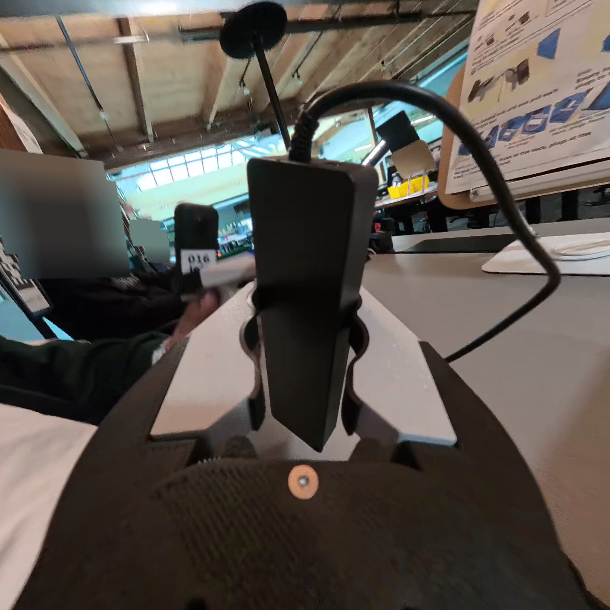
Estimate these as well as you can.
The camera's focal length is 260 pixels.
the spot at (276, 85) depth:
5.00 m
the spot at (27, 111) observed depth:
3.68 m
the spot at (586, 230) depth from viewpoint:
0.47 m
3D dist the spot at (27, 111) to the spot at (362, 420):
6.09 m
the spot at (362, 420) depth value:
0.07 m
